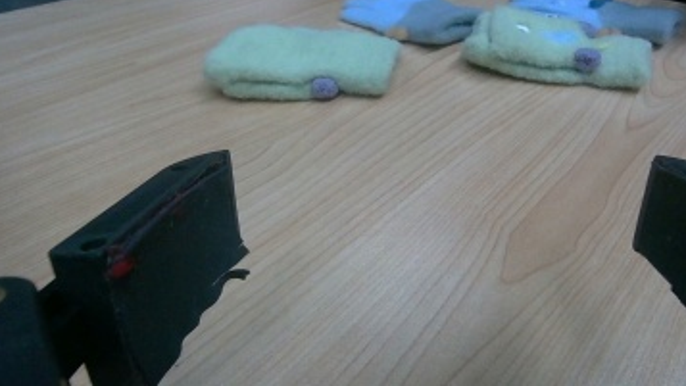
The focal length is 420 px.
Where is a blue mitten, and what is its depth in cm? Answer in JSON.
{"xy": [650, 24], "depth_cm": 30.6}
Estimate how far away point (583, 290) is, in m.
0.15
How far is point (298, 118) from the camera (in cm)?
23.3
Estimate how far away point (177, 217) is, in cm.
7.0
